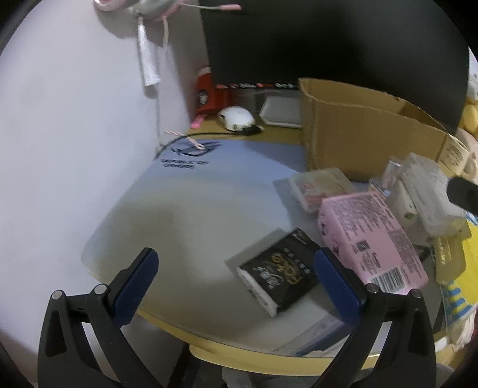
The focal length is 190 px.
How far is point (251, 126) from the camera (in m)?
0.354
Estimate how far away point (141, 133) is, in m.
0.304
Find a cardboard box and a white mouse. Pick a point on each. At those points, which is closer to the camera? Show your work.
Cardboard box: at (354, 127), depth ≈ 16.3 cm
White mouse: at (236, 119), depth ≈ 35.8 cm
Comparison: 16.3 < 35.8
Closer to the camera: cardboard box
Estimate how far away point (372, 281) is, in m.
0.086
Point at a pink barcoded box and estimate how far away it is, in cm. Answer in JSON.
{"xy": [357, 225], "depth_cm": 12.0}
